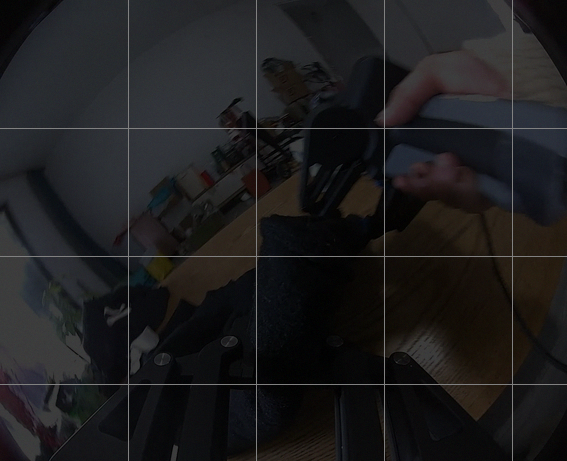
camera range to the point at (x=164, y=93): 6.6 ft.
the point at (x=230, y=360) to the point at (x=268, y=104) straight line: 9.9 ft.
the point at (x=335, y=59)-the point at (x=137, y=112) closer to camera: The point at (x=137, y=112).
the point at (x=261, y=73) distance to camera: 7.4 ft.
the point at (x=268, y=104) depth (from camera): 8.0 ft.
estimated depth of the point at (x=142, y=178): 7.7 ft.
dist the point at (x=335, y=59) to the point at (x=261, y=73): 5.3 ft.
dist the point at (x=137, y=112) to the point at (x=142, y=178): 3.0 ft.
